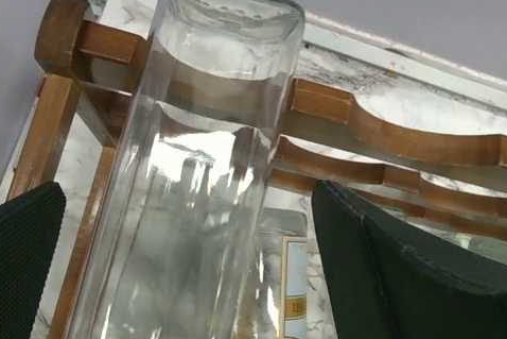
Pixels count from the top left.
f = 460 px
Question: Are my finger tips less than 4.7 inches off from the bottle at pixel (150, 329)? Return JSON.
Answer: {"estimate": true}

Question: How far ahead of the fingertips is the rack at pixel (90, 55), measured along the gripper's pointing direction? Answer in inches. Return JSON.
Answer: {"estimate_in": 2.6}

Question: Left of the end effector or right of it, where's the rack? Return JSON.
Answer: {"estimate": "left"}

